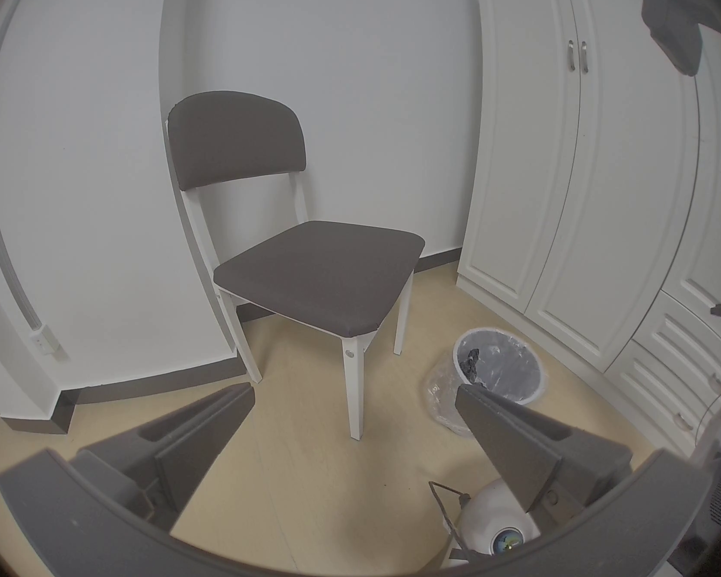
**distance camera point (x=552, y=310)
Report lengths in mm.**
approximately 687 mm

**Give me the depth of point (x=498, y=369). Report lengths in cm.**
approximately 54.7 cm

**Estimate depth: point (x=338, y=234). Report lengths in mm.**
approximately 556 mm

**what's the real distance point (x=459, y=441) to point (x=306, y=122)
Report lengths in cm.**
approximately 109.9 cm

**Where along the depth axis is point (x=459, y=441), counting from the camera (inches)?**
approximately 20.4 in

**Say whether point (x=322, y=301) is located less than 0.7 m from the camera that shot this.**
yep

